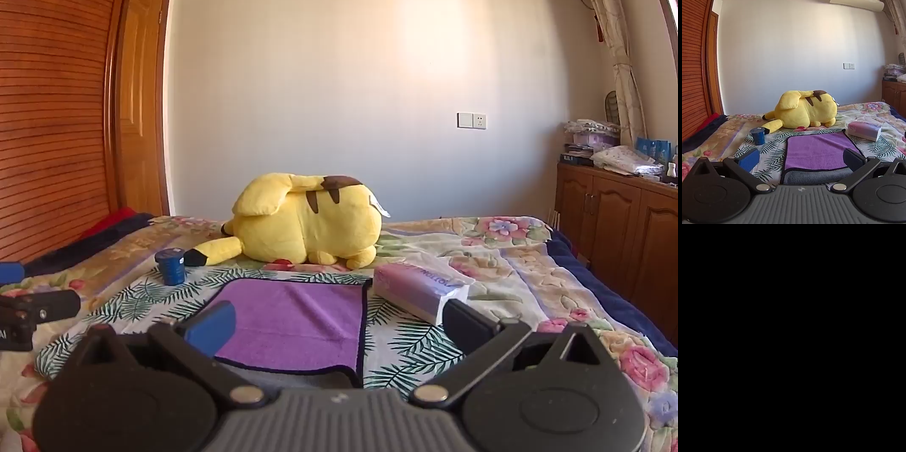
[request] Camera distance of the small dark blue cylindrical container near column 757, row 136?
Options: 29.1 cm | 52.9 cm
[reply] 52.9 cm
[request] Can you see whether the pink-and-lilac tissue pack near column 863, row 130 or the yellow plush toy near column 806, row 111 is farther from the camera?
Options: the pink-and-lilac tissue pack | the yellow plush toy
[reply] the yellow plush toy
[request] Depth estimate for the leaf-print cloth near column 769, row 146, please.
Options: 160.5 cm | 92.1 cm | 279.8 cm | 52.8 cm
[reply] 52.8 cm
[request] What distance is the floral bedspread near column 888, row 117 from the camera at?
Options: 40.0 cm | 76.4 cm | 21.0 cm
[reply] 76.4 cm
